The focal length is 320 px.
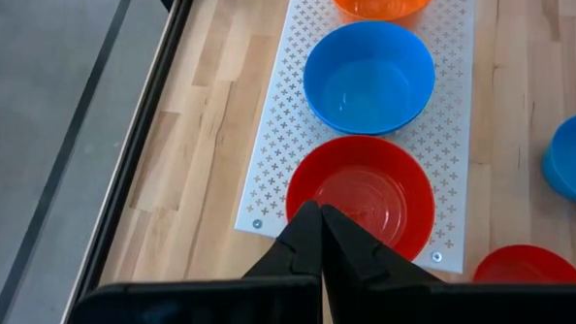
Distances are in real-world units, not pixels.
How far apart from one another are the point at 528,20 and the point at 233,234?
551 mm

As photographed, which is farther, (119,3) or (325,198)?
(119,3)

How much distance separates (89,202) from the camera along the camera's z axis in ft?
4.988

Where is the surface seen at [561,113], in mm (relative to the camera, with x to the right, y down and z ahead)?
(376, -66, 418)

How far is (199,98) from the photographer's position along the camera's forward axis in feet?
1.777

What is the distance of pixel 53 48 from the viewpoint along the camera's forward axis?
1900 mm

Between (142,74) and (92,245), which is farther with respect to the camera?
(142,74)

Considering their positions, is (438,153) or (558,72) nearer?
(438,153)

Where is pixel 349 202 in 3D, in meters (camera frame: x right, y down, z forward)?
(0.057, 0.037, 0.288)

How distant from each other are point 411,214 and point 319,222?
0.204 meters

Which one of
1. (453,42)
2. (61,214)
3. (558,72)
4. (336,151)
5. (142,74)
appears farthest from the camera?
(142,74)

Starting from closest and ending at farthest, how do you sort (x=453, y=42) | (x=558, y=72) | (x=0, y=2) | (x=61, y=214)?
(x=453, y=42), (x=558, y=72), (x=61, y=214), (x=0, y=2)

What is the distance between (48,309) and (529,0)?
6.292 feet

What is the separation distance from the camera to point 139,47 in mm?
1774

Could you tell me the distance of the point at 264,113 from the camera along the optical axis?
355 millimetres

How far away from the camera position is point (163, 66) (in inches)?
22.26

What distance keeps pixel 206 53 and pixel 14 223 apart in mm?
1643

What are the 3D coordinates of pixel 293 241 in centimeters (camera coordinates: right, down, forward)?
(0.1, 1.9, 7.6)

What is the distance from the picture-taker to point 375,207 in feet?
0.926

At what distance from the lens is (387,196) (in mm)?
281

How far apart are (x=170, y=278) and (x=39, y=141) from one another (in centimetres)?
172.5

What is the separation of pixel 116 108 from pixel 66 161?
1.212ft

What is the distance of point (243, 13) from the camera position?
579 mm
